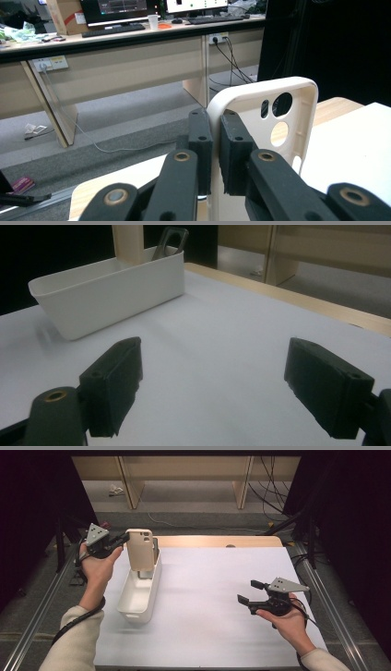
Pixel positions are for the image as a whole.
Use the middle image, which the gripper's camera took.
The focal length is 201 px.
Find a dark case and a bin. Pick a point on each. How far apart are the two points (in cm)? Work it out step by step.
Dark case: pixel (170, 240), depth ≈ 47.1 cm
Bin: pixel (111, 294), depth ≈ 35.0 cm
Gap across the image ≈ 17.7 cm
Depth gap = 47.1 − 35.0 = 12.1 cm
Straight-line distance = √(gap across the image² + depth gap²) = √(17.7² + 12.1²) = 21.4 cm
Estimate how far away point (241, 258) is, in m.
2.740
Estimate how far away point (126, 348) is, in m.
0.085
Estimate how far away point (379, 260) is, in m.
1.241
